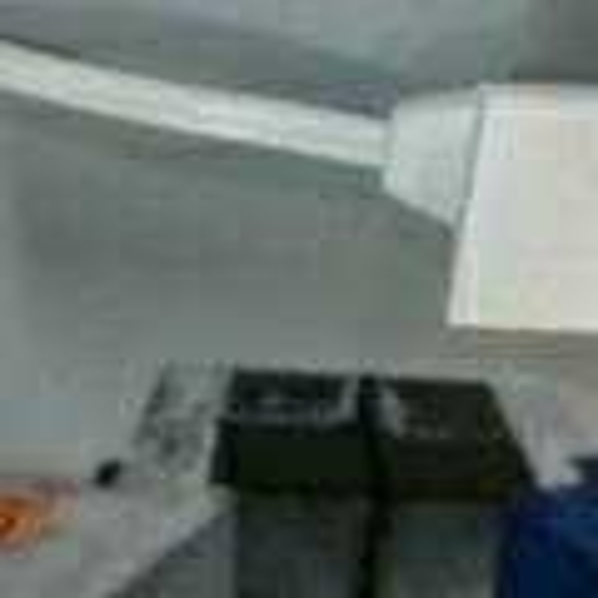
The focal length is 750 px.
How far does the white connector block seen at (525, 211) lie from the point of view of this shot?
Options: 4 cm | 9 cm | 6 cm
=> 9 cm
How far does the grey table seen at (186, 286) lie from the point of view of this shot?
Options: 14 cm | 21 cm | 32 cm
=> 14 cm
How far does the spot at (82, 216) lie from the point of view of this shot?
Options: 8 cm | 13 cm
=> 13 cm
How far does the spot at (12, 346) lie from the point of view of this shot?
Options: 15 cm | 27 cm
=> 15 cm
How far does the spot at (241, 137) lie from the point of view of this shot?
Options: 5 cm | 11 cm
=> 11 cm
